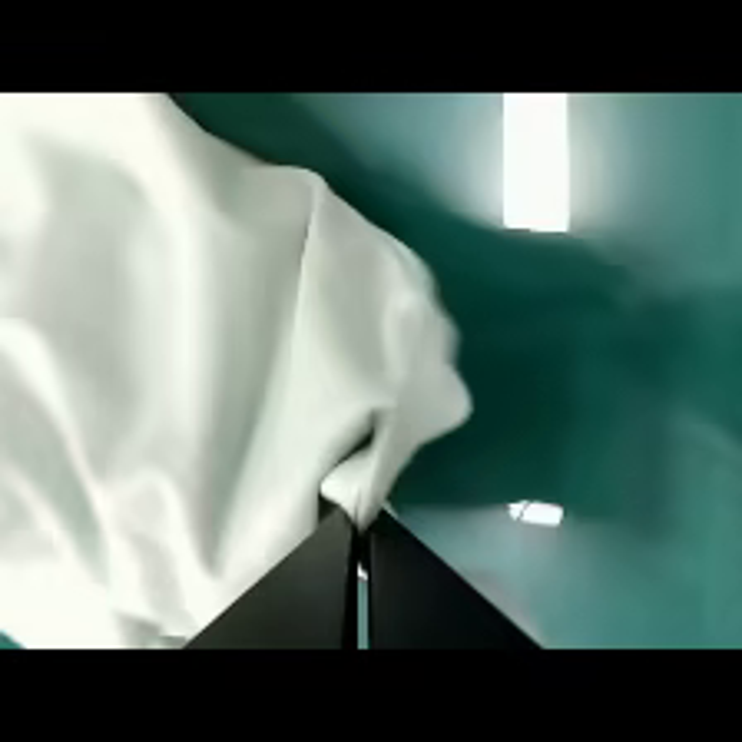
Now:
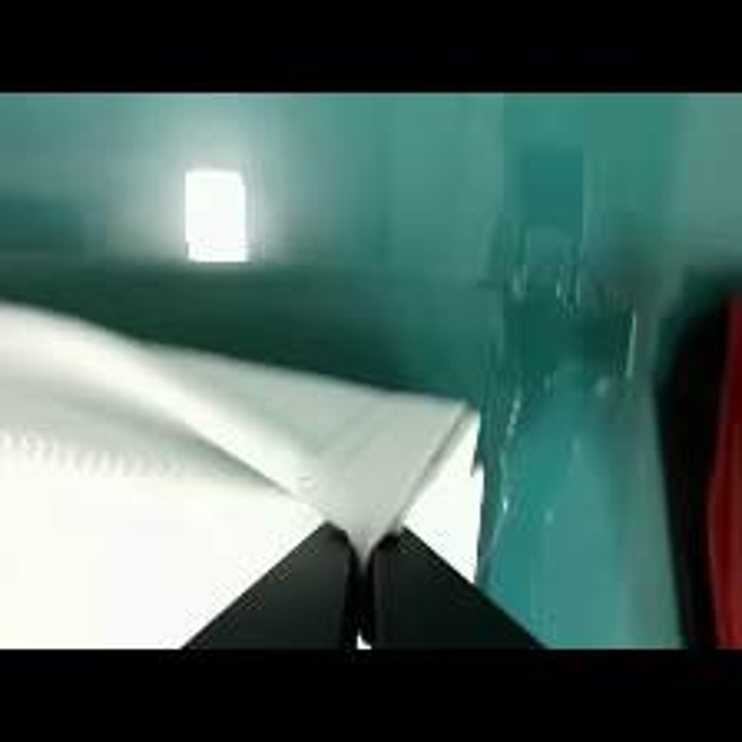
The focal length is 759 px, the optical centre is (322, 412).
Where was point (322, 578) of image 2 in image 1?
on the gripper
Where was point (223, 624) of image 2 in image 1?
on the gripper
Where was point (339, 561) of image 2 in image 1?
on the gripper
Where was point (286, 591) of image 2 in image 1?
on the gripper
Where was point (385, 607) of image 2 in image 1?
on the gripper
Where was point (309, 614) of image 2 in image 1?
on the gripper
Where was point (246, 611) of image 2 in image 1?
on the gripper
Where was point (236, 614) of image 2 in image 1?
on the gripper
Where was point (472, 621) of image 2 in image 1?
on the gripper
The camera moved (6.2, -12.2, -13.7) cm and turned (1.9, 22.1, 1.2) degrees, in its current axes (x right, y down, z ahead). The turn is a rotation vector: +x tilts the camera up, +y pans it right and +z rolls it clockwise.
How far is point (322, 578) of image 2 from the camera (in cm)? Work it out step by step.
Match in image 1: it moves with the camera, so can't triangulate
Estimated depth: about 12.7 cm
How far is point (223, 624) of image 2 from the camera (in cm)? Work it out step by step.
Match in image 1: it moves with the camera, so can't triangulate
Estimated depth: about 11.0 cm
